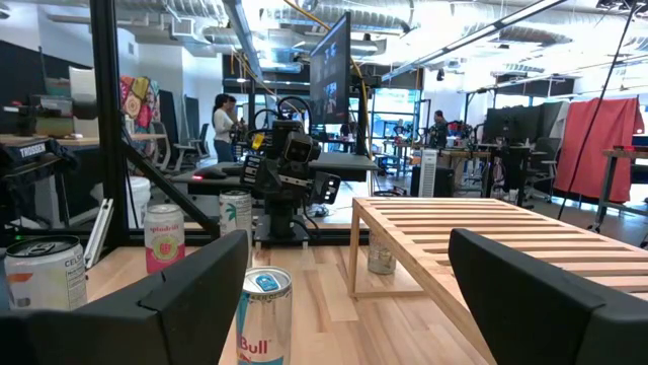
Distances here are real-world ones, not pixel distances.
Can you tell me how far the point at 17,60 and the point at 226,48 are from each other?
318.7 cm

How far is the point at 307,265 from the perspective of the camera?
26.51 inches

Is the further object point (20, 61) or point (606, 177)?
point (606, 177)

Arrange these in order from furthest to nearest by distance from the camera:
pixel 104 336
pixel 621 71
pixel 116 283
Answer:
pixel 621 71 → pixel 116 283 → pixel 104 336

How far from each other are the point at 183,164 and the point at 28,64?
7.948 ft

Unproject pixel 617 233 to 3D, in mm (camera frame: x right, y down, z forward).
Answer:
(3210, 527, 3535)

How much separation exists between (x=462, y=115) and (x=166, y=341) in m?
6.093

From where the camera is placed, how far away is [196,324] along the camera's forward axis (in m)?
0.074

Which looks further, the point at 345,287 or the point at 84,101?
the point at 84,101

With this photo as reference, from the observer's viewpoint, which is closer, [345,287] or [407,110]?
[345,287]

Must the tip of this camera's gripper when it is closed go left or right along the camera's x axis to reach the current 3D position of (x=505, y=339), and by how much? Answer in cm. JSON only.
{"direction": "right", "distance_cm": 3.5}

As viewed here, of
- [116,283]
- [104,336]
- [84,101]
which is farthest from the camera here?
[84,101]

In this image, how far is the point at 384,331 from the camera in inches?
18.16

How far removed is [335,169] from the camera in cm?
118.5

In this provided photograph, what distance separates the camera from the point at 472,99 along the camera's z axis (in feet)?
17.885

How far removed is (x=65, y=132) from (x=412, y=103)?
478.2 centimetres

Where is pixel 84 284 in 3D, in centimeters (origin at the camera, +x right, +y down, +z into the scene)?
(-24.1, 10.1, 33.2)

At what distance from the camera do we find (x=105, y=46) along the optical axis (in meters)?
0.648

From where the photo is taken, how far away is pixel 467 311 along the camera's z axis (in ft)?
0.690

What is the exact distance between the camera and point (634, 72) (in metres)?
4.594

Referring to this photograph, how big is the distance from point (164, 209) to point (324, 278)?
316 millimetres

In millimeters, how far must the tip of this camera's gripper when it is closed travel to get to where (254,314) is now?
212

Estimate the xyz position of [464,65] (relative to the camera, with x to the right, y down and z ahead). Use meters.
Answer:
(2.358, -1.973, 5.401)

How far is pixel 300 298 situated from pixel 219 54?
18.322ft

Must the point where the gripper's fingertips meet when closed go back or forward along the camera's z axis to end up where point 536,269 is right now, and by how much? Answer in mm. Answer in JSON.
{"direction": "back", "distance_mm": 35}

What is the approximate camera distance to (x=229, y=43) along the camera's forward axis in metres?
5.226

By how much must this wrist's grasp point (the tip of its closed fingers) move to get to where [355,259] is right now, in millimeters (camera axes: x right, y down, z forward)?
(47, 105, 441)
